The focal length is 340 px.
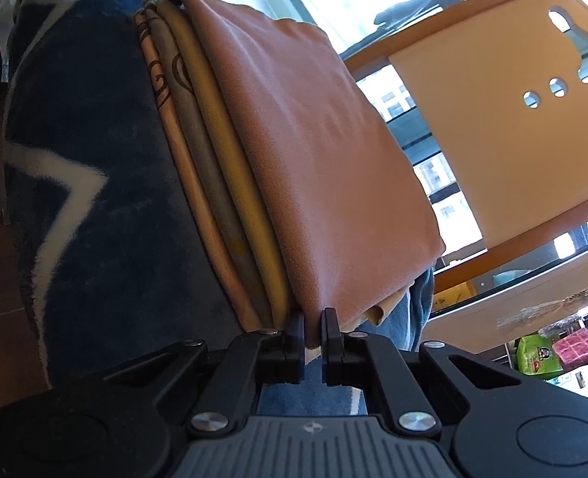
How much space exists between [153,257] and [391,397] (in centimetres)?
12.9

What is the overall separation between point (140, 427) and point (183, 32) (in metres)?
0.220

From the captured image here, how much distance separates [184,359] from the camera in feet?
0.264

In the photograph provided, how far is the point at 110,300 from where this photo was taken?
13.8 cm

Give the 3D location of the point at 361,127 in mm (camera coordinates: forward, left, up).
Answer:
(268, -54, 90)

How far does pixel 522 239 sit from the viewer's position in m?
0.404

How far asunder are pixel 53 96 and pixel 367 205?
0.680 feet

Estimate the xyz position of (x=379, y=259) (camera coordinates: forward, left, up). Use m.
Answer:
(0.213, -0.053, -0.013)

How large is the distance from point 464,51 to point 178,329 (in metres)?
0.518

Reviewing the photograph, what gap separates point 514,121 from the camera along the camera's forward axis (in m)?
0.399

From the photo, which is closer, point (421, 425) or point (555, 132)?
point (421, 425)

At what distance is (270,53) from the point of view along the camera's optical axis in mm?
227

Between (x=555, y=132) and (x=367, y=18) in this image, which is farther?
(x=367, y=18)

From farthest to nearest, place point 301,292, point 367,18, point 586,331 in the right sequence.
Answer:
point 367,18 > point 586,331 > point 301,292

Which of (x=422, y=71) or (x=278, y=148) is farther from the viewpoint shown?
(x=422, y=71)

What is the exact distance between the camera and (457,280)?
0.446 metres

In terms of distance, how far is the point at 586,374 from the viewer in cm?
96.8

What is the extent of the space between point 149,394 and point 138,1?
28.0 centimetres

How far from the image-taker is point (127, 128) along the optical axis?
0.168 meters

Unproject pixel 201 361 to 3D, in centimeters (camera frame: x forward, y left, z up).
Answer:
(8.7, 2.5, -3.2)

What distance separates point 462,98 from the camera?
1.418 ft

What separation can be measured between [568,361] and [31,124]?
1821 millimetres

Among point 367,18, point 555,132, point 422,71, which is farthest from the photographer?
point 367,18
